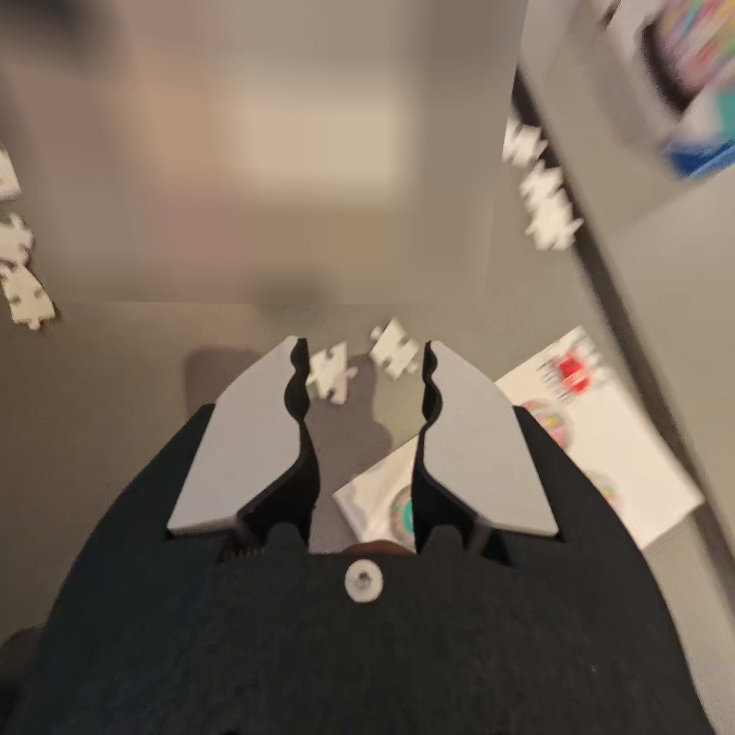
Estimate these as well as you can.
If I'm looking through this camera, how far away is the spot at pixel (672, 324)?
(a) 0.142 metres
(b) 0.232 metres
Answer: b
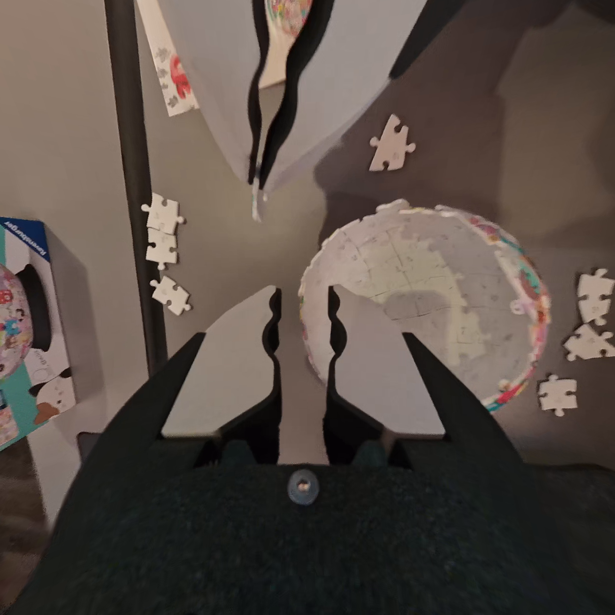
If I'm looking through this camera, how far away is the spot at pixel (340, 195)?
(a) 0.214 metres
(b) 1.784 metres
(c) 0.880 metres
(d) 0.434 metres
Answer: a
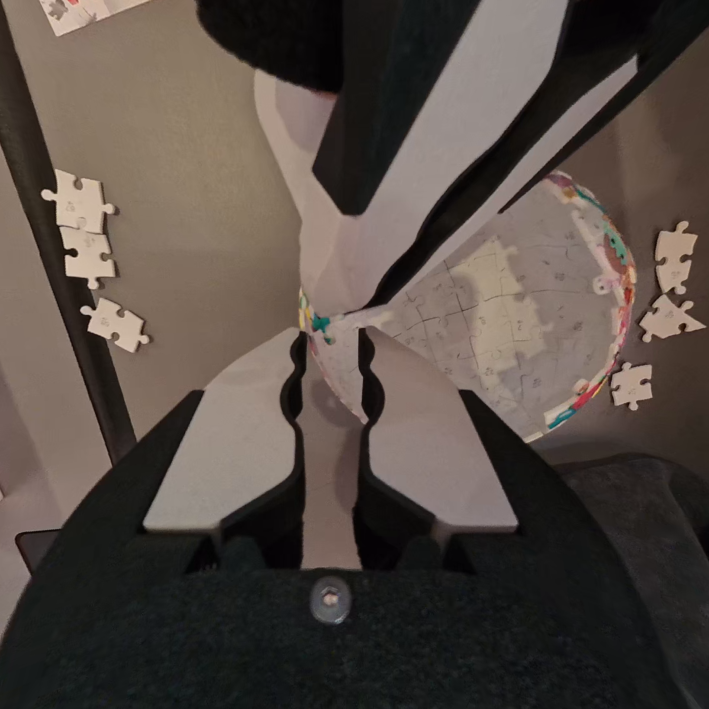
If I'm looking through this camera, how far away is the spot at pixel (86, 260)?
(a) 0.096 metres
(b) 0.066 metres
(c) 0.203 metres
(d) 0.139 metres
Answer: c
